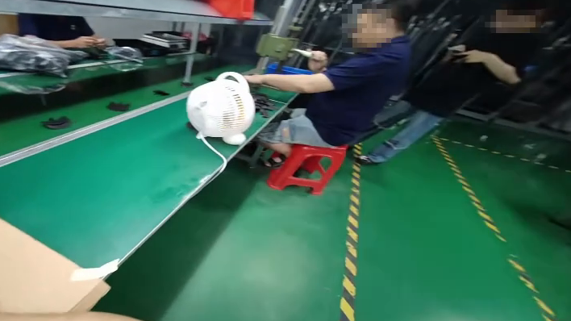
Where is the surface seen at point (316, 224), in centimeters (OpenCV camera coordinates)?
(17.3, 52.2, 166.0)

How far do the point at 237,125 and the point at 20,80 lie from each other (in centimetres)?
108.4

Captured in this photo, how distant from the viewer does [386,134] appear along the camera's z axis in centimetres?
268.3

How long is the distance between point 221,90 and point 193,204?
87.3 cm

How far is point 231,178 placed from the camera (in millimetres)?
1743

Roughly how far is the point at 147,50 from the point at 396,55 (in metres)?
1.402

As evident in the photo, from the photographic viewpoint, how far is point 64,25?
1254 millimetres

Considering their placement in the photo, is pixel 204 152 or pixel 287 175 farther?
pixel 287 175

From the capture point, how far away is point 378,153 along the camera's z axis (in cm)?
293.7

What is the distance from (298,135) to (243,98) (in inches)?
36.12

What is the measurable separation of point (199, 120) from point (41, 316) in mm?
667

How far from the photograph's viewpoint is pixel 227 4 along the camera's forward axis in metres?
1.169

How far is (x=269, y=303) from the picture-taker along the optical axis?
1086 millimetres

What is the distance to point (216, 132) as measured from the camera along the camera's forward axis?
77.3 centimetres

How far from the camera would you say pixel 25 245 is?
0.282 m

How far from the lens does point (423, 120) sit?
2.349 metres

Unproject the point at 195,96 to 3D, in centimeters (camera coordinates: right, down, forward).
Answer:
(-25.0, -24.2, 69.5)

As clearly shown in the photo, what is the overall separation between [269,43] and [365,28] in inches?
18.87

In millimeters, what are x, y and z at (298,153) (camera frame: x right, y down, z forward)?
(67, -54, 1797)
